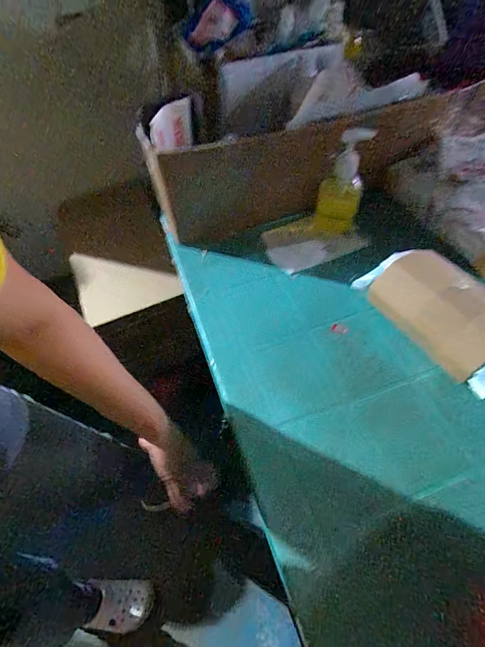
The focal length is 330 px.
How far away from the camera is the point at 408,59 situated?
422 millimetres

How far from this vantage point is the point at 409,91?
496 millimetres

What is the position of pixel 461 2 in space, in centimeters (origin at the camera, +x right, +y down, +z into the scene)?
(21.8, -31.9, 33.3)

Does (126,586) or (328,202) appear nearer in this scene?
(328,202)

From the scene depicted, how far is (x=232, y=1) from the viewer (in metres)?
0.492

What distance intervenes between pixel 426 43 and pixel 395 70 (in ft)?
0.173

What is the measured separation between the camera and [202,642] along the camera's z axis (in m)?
0.756

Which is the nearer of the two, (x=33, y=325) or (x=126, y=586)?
(x=33, y=325)

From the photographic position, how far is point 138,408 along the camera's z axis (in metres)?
0.393

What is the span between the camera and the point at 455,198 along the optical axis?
1.680 feet

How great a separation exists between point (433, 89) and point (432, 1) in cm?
24.3

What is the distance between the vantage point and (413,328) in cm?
42.3

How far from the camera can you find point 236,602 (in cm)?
79.7

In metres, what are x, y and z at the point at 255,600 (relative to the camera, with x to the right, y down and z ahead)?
(0.030, 0.654, 0.790)

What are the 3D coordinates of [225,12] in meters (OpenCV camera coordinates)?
(-0.027, -0.485, 0.523)

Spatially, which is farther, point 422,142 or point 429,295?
point 422,142

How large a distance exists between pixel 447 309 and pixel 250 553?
30.48 inches

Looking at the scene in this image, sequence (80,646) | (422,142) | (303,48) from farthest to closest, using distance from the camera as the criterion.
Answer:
(80,646)
(422,142)
(303,48)

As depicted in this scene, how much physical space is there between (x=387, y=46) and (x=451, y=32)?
82 mm

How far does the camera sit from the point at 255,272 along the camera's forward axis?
19.93 inches

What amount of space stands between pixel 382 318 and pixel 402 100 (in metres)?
0.349

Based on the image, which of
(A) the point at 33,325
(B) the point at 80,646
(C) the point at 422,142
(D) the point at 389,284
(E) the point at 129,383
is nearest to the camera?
(A) the point at 33,325

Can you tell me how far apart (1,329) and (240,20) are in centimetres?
54.2
